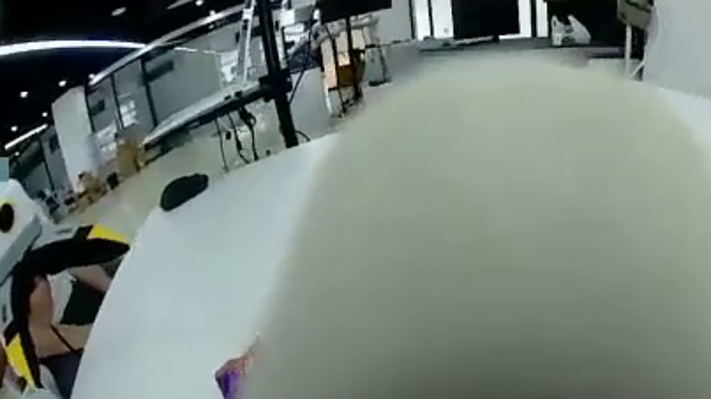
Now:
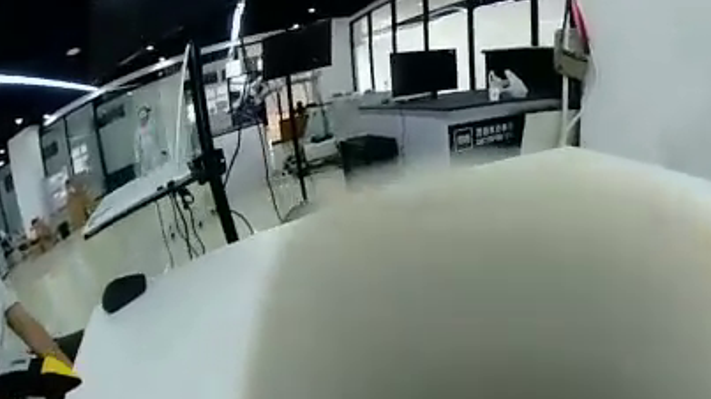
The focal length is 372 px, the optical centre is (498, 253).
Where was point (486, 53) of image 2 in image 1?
[547, 2]
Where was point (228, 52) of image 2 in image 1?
[281, 2]
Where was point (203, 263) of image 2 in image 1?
[263, 165]
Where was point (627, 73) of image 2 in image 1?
[690, 26]
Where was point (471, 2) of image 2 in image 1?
out of view
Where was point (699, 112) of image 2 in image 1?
out of view
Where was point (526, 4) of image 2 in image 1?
out of view
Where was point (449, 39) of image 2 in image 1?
out of view
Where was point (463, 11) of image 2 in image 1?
out of view
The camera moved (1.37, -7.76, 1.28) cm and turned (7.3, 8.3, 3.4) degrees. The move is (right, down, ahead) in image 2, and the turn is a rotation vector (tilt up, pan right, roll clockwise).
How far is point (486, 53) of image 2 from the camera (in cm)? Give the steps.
Same point in image 1: (547, 2)
Lens distortion: too large to triangulate
Depth by eye ≈ 329.5 cm
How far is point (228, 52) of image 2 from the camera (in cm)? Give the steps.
Same point in image 1: (281, 2)
Lens distortion: too large to triangulate
Depth by eye ≈ 424.4 cm
